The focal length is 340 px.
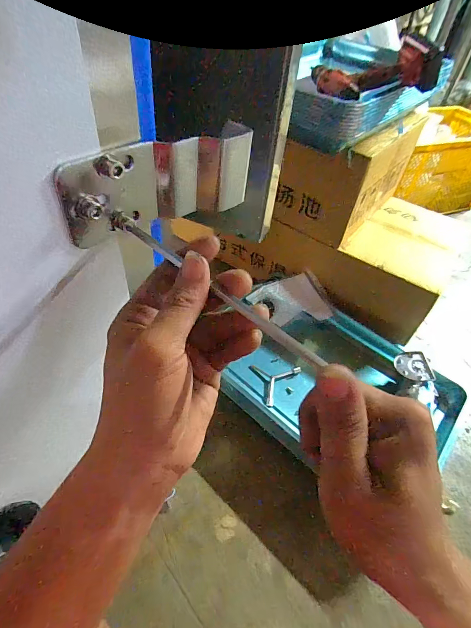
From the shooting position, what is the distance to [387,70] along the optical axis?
25.16 inches

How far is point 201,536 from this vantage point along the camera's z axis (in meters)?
0.614

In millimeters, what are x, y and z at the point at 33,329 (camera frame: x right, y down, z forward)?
(-137, 10, 229)

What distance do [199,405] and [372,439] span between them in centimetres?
10.3

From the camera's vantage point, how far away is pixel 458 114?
156.5cm

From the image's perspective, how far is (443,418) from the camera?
0.762 m

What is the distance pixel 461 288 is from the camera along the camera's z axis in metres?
1.140

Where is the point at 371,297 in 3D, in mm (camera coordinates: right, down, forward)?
(361, -43, 898)

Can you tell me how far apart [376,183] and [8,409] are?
0.851 meters

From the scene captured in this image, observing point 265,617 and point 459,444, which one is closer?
point 265,617

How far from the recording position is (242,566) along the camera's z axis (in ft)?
1.934

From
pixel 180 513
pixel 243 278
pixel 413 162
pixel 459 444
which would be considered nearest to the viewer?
pixel 243 278

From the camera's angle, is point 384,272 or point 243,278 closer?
point 243,278

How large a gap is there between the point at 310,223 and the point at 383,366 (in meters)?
0.406

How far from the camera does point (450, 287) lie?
1.142 metres

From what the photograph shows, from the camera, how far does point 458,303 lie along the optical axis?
1078mm

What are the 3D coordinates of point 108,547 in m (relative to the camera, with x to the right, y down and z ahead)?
(-0.068, 0.125, 0.180)

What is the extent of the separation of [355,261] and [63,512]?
0.857 m

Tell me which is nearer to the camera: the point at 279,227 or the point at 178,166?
the point at 178,166

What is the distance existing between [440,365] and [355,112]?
763mm

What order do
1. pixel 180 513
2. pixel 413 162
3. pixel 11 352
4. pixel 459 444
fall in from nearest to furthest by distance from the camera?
pixel 11 352 < pixel 180 513 < pixel 459 444 < pixel 413 162

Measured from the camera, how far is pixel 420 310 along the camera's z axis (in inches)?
31.99

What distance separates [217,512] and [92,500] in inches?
21.06
